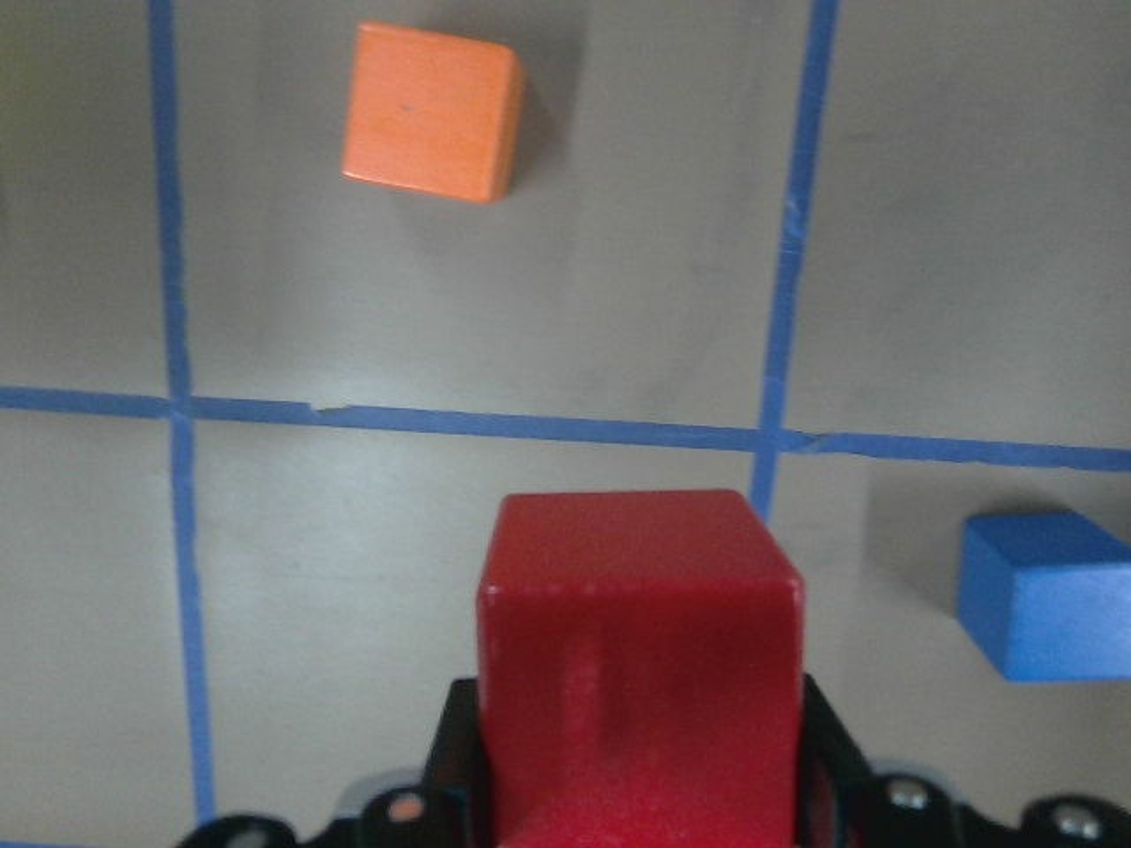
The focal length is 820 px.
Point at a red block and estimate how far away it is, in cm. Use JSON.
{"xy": [642, 610], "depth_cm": 12.7}
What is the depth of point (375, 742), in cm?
38.6
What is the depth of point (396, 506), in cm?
35.3
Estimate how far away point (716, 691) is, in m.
0.129
